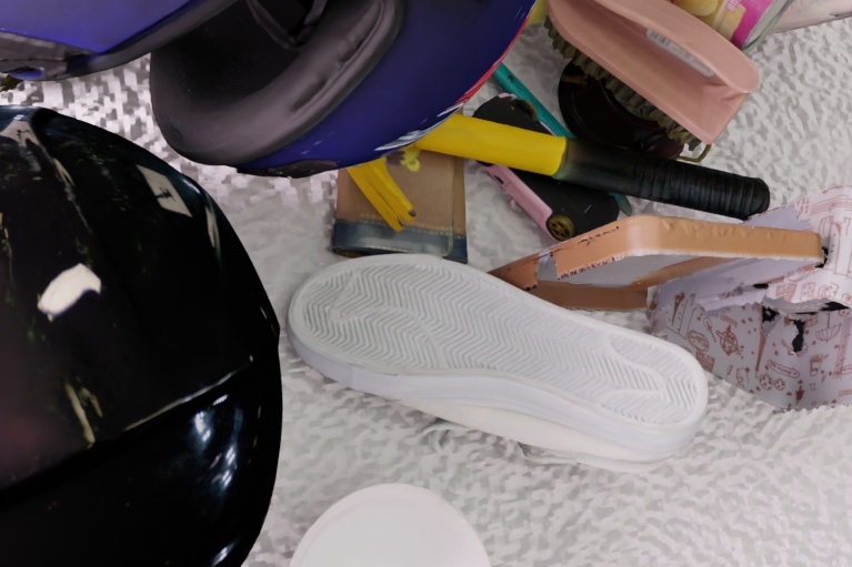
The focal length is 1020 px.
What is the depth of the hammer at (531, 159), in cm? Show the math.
Edge pixels: (360, 190), (763, 182)
Real span across the line of sight ≈ 25.8 cm
Span in the image = √((763 - 360)² + (190 - 182)²) = 403 px
Distance from the camera = focal length · real span / span in the image = 1020 · 25.8 / 403 = 65.3 cm
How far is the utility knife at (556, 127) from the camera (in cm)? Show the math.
Edge pixels: (496, 70), (633, 209)
Real span across the line of sight ≈ 13.5 cm
Span in the image = √((633 - 496)² + (209 - 70)²) = 195 px
Distance from the camera = focal length · real span / span in the image = 1020 · 13.5 / 195 = 70.6 cm
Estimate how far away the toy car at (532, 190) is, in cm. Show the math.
Edge pixels: (479, 106), (591, 230)
Real span across the line of sight ≈ 11.2 cm
Span in the image = √((591 - 479)² + (230 - 106)²) = 167 px
Distance from the camera = focal length · real span / span in the image = 1020 · 11.2 / 167 = 68.4 cm
